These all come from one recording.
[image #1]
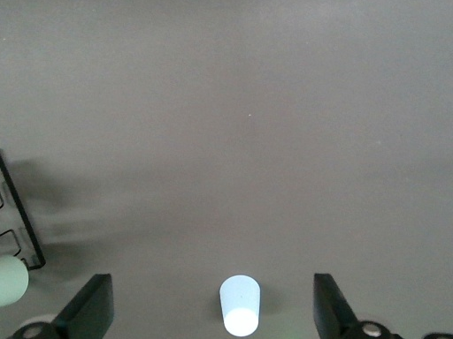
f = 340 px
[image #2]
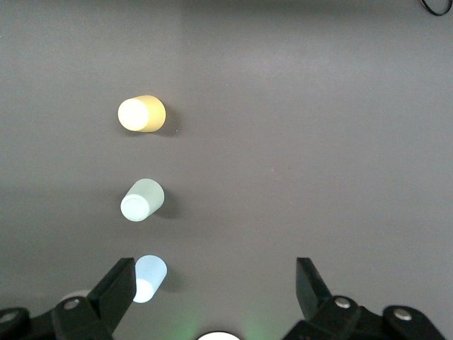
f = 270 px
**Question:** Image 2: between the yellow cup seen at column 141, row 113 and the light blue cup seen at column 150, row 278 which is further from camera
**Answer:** the light blue cup

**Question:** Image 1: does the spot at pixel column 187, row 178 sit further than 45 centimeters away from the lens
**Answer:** yes

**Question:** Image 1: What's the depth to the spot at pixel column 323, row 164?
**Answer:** 57.1 centimeters

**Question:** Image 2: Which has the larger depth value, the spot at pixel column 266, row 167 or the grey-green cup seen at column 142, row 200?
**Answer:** the spot at pixel column 266, row 167

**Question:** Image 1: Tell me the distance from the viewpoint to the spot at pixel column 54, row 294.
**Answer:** 64.1 centimeters

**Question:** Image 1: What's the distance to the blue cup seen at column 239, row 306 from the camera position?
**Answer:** 55.3 centimeters

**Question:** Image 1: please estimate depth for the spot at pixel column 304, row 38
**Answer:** 50.9 centimeters

